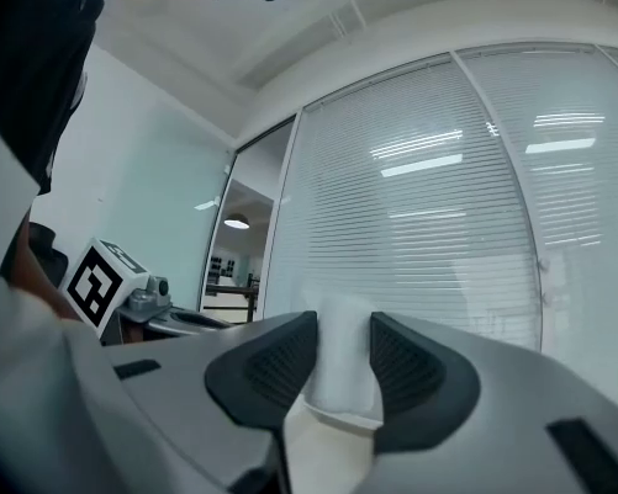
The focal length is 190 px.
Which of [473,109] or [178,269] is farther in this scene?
[178,269]

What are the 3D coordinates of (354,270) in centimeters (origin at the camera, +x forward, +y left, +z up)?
(67.2, -16.6, -8.9)

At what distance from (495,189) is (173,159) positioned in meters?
2.068

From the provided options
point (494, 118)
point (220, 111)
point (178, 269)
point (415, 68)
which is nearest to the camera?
point (494, 118)

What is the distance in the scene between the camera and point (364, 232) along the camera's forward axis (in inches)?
26.25

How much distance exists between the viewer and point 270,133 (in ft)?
4.579

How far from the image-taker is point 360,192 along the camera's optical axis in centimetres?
70.0

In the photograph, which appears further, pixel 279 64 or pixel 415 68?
pixel 279 64

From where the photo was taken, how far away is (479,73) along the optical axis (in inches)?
14.98

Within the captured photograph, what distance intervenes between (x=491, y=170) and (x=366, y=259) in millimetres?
532

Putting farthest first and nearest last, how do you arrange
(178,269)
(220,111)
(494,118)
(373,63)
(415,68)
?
1. (220,111)
2. (178,269)
3. (373,63)
4. (415,68)
5. (494,118)

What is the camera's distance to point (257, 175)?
2.371 metres

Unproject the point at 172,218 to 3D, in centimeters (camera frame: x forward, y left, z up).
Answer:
(138.5, 113.0, 20.1)

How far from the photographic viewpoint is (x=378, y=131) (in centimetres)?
68.6

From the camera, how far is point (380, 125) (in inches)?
26.84

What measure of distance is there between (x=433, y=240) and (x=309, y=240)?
505 millimetres

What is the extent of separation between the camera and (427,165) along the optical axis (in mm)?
536

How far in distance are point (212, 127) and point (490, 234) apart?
2.232 meters

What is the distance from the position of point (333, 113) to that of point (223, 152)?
4.276 feet

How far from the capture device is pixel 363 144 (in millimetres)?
726

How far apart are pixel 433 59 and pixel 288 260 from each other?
4.204 ft

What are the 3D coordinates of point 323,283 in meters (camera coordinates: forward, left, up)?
(0.745, -0.057, -0.149)
